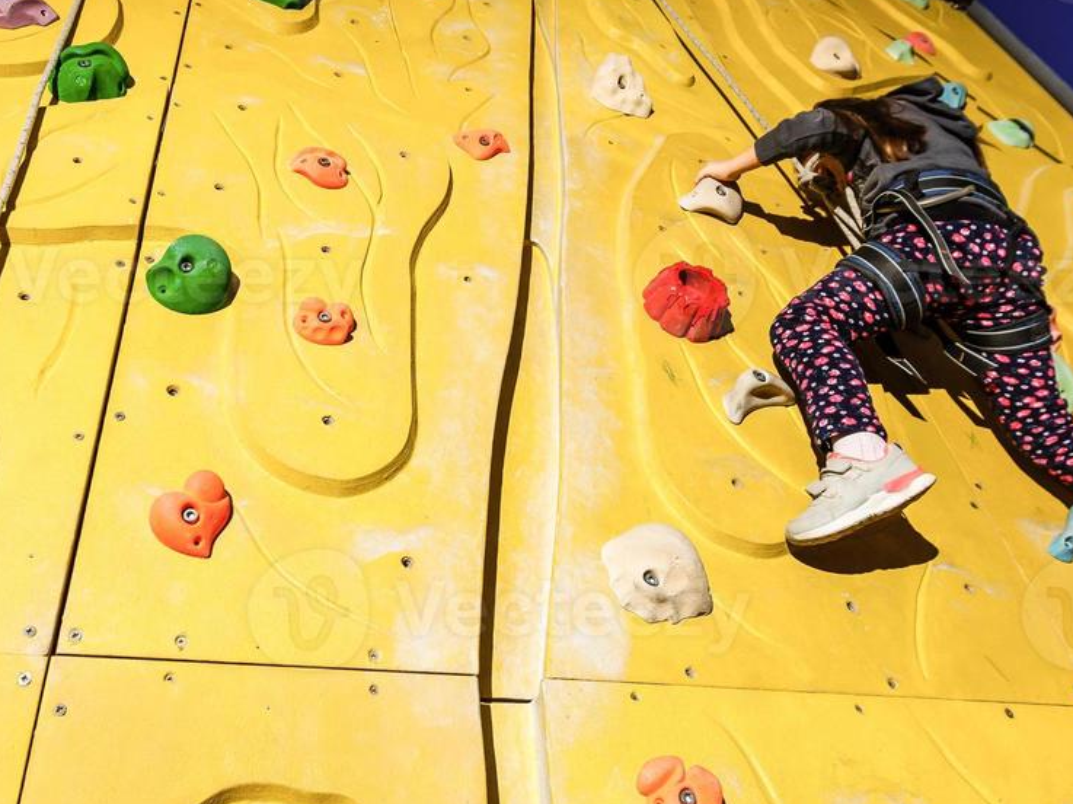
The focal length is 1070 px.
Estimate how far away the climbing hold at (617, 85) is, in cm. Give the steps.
Endpoints: (621, 53), (621, 115)
Actual size ≈ 15.4 cm
Size in the image = 115 - 53 = 62 px
Distance from the camera = focal length · actual size / size in the image = 1070 · 15.4 / 62 = 265.8 cm
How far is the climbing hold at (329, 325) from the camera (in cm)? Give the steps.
Endpoints: (292, 322), (357, 322)
Actual size ≈ 11.3 cm
Size in the image = 357 - 292 = 65 px
Distance from the camera = focal length · actual size / size in the image = 1070 · 11.3 / 65 = 186.0 cm
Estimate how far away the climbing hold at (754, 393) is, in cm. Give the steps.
Endpoints: (725, 415), (791, 389)
Actual size ≈ 13.1 cm
Size in the image = √((791 - 725)² + (415 - 389)²) = 71 px
Distance from the camera = focal length · actual size / size in the image = 1070 · 13.1 / 71 = 197.4 cm
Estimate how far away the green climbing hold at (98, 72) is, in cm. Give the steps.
Endpoints: (51, 80), (134, 80)
Actual size ≈ 16.9 cm
Size in the image = 134 - 51 = 83 px
Distance from the camera = focal length · actual size / size in the image = 1070 · 16.9 / 83 = 217.9 cm
